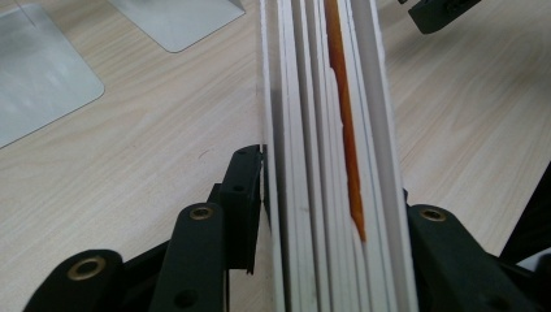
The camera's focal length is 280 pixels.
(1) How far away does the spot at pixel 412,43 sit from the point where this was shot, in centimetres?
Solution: 26.3
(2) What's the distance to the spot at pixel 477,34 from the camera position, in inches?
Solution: 10.8
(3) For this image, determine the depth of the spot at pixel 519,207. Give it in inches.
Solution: 7.5
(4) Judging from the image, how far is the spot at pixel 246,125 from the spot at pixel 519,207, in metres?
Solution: 0.197
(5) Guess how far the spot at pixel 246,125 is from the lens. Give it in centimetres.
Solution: 20.9
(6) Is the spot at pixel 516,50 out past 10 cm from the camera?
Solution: yes
